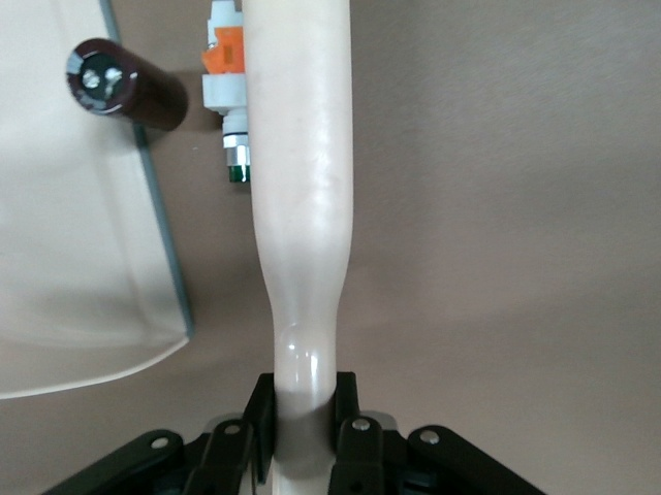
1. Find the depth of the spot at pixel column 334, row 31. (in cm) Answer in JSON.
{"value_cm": 12.1}
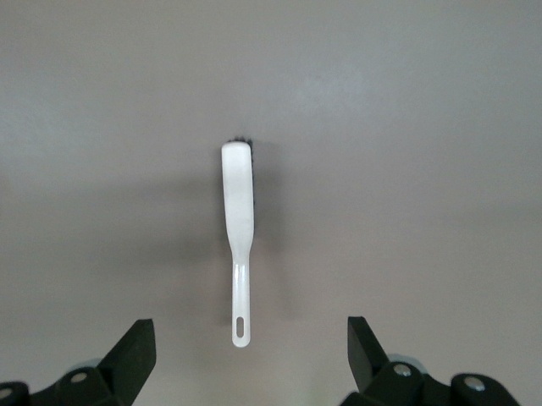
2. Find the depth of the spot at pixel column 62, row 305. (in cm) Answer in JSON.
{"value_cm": 53.1}
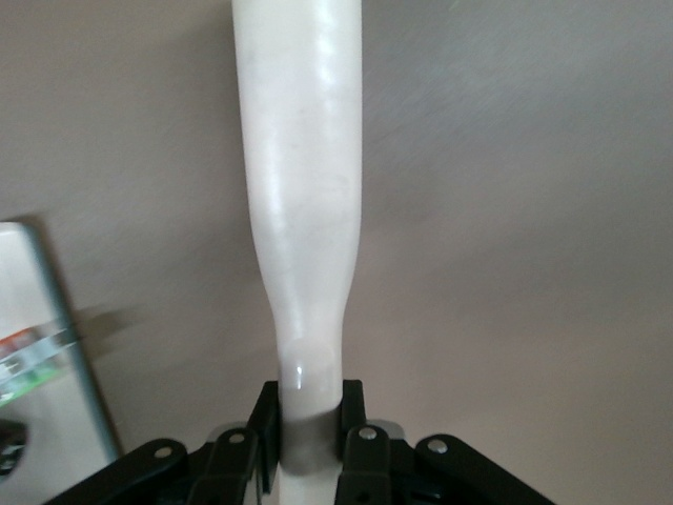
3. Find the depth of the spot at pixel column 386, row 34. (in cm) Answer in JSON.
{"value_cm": 22.2}
